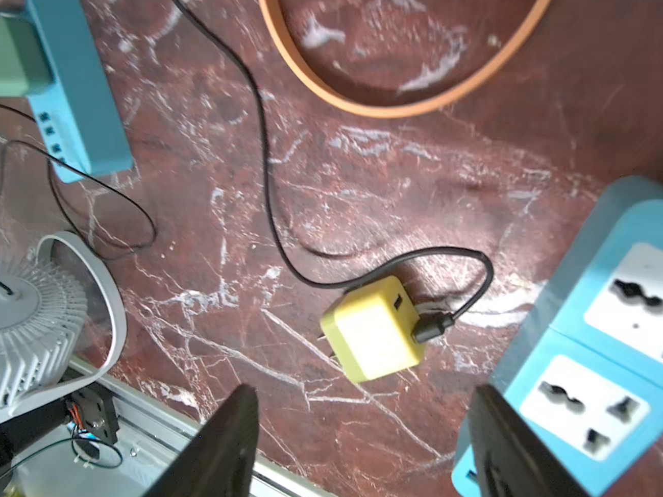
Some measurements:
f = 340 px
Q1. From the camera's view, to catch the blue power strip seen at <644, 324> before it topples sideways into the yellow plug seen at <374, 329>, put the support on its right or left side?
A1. left

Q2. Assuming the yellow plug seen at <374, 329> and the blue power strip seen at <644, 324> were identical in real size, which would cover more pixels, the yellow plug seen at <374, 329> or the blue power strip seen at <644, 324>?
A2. the blue power strip

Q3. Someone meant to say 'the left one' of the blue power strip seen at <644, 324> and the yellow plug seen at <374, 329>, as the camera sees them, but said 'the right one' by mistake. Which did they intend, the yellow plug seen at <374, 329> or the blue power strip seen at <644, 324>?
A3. the yellow plug

